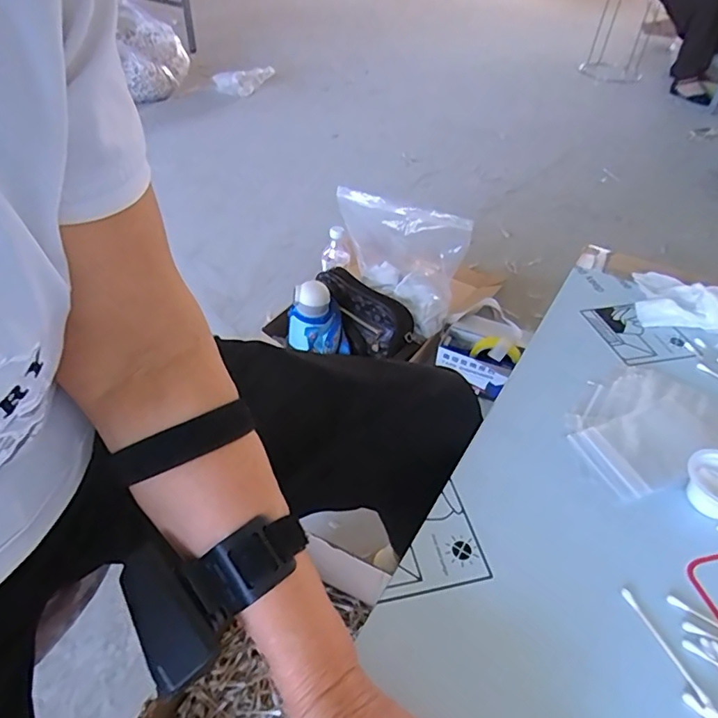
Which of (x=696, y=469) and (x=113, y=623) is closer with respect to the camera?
(x=696, y=469)

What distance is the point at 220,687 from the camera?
2.045 feet

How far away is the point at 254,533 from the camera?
0.28 metres

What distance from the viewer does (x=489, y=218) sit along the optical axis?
170.7 cm

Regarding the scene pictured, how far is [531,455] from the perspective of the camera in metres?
0.44

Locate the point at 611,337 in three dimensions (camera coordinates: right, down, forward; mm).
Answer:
(272, -24, 557)

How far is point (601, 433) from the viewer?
0.45 meters

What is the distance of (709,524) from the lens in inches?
15.54

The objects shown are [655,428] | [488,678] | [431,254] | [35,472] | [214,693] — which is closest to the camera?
[35,472]

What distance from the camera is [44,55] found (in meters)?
0.17

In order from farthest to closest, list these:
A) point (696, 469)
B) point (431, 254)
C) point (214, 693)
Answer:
point (431, 254), point (214, 693), point (696, 469)

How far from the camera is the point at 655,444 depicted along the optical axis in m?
0.44

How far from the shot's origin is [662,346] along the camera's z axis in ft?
1.80

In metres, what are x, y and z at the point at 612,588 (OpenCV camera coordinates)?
(0.176, 0.159, 0.359)

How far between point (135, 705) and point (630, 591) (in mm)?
659

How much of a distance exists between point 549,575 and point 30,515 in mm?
331

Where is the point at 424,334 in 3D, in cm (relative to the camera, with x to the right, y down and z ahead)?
(14.3, -5.4, 112.4)

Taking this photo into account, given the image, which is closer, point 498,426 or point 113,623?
point 498,426

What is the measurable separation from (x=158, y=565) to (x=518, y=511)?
264mm

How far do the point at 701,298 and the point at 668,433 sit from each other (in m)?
0.19

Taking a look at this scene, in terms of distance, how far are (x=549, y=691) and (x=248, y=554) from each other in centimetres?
20.6

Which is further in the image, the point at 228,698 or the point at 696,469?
the point at 228,698

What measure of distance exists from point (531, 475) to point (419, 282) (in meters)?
0.72
